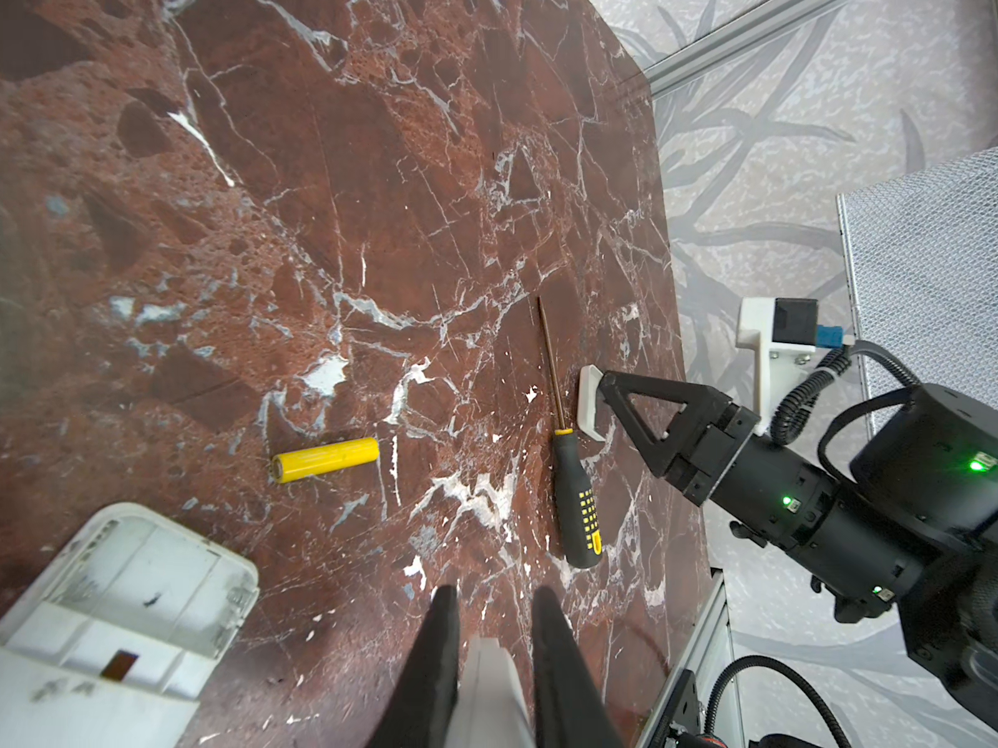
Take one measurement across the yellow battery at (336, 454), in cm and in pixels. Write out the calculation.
Actual size ≈ 4.2 cm
Edges: (274, 470), (377, 445)
Apparent size = √((377 - 274)² + (470 - 445)²) = 106 px
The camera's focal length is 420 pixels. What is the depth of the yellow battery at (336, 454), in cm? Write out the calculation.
Distance from the camera = focal length · actual size / apparent size = 420 · 4.2 / 106 = 16.6 cm
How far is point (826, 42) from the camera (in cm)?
54.2
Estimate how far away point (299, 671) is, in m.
0.17
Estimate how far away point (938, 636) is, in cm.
22.3
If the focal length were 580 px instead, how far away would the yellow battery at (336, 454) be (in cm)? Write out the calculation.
Distance from the camera = focal length · actual size / apparent size = 580 · 4.2 / 106 = 23.0 cm
